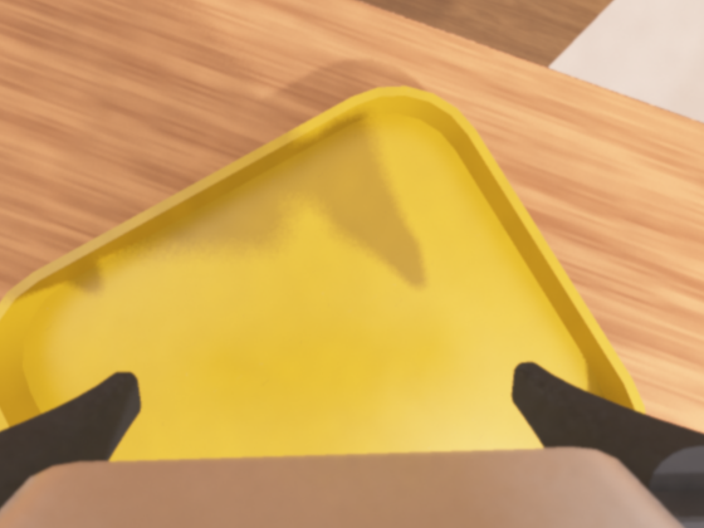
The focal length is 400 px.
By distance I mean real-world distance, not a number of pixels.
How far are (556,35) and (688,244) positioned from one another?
0.571 metres

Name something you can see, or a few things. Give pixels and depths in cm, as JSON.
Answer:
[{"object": "tray", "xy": [312, 302], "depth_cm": 15.6}]

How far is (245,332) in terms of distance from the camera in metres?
0.154

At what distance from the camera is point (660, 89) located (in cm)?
105.6

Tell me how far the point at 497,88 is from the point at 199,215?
13.4 cm

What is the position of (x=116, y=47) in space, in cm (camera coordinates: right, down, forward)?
(-9.8, -9.0, 16.2)

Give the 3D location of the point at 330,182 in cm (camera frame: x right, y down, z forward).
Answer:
(-0.9, -3.2, 16.0)

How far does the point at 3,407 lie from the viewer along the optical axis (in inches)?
5.23

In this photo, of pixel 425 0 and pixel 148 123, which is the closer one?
pixel 148 123

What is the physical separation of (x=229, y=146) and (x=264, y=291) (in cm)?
6.1

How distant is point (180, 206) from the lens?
0.144 metres

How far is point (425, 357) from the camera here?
0.157 meters

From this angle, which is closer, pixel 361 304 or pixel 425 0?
pixel 361 304

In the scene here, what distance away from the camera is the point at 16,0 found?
161 mm

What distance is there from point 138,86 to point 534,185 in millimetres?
169

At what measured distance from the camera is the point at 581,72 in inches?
41.19

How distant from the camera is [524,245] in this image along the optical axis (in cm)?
15.6
